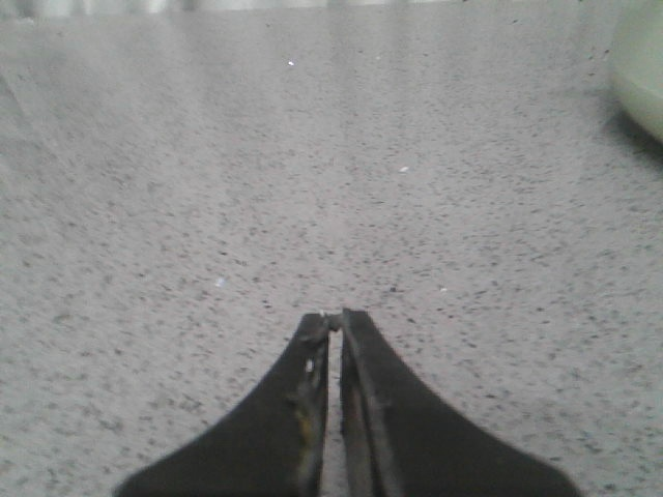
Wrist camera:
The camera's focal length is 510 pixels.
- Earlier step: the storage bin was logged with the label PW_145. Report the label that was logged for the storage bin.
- The storage bin was logged with the label PW_145.
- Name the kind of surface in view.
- A grey speckled countertop or tabletop
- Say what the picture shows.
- A dark gripper with two fingers points across a mostly empty grey speckled surface, with part of a pale, rounded object at the upper right edge.
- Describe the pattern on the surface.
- It is grey with many small dark specks and a few scattered light spots.
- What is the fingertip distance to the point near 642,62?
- Approx. 22.9 cm.
